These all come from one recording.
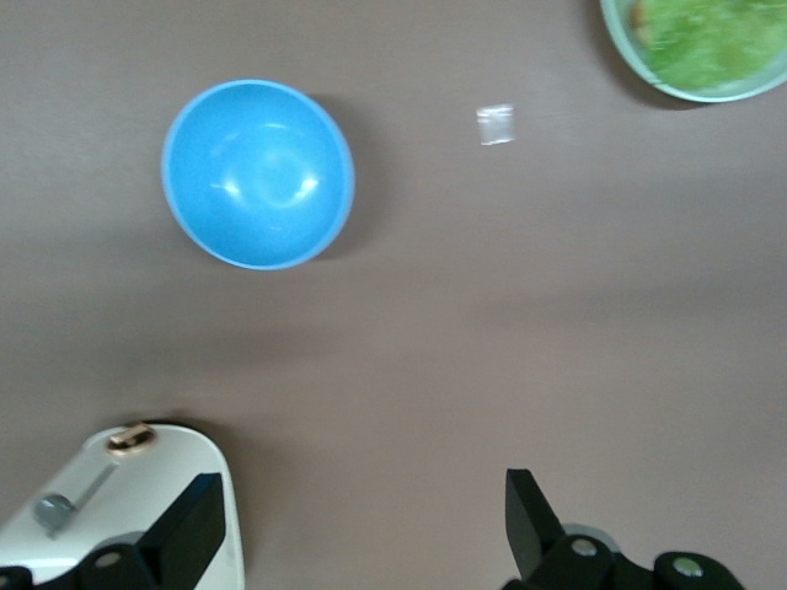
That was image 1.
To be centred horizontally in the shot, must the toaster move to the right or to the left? Right.
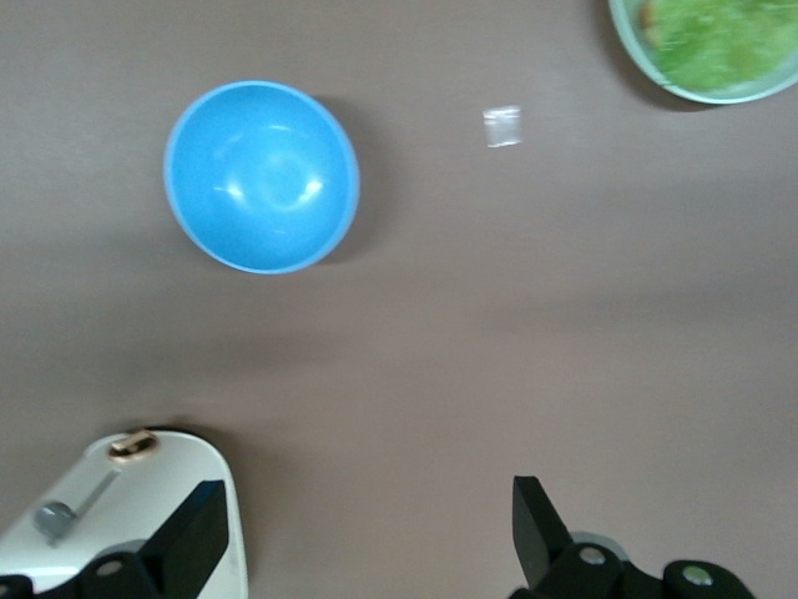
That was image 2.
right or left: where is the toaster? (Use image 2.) Left.
